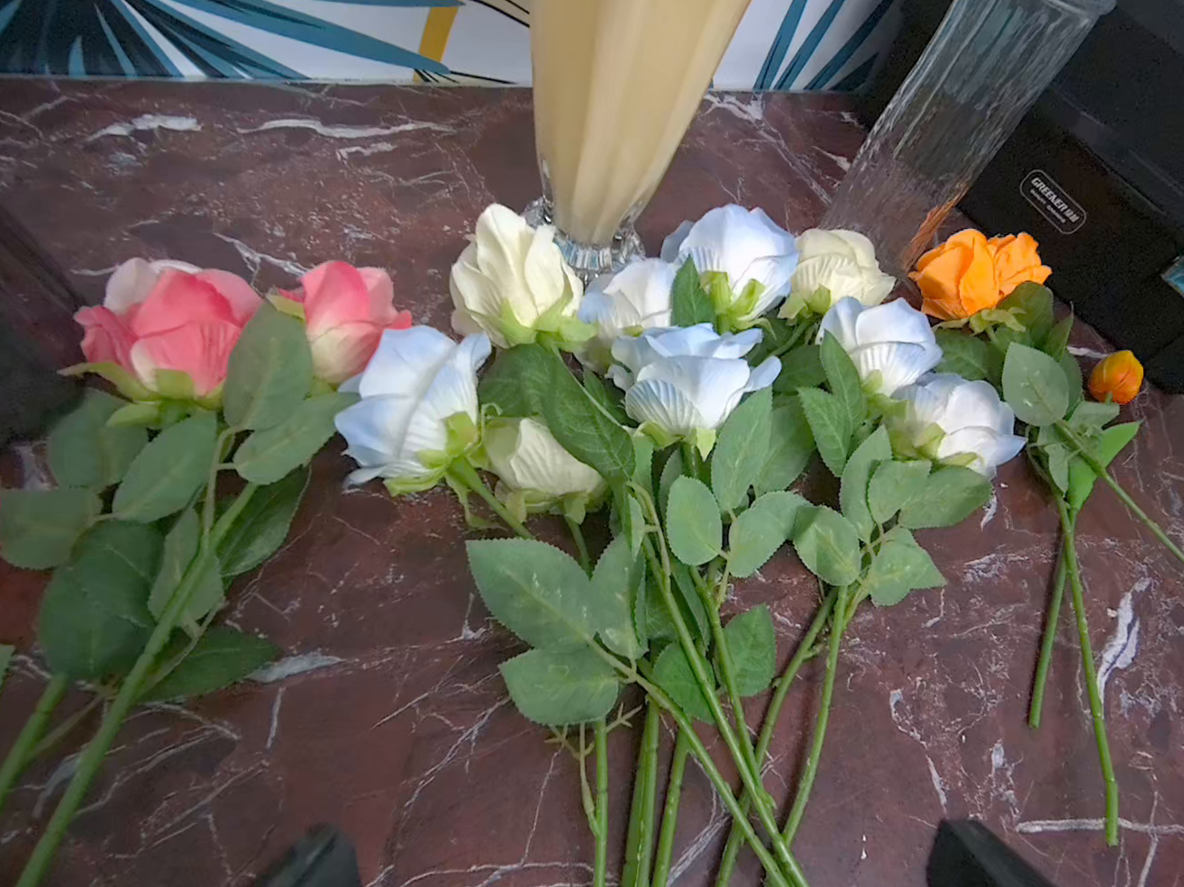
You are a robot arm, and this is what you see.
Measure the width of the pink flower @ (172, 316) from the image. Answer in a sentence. The pink flower @ (172, 316) is approximately 6cm in width.
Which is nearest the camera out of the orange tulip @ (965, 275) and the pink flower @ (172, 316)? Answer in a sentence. Of the orange tulip @ (965, 275) and the pink flower @ (172, 316), the one in front from the camera's view is the pink flower.
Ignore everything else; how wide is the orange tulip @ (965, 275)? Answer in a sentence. For the orange tulip @ (965, 275), the width is 6cm.
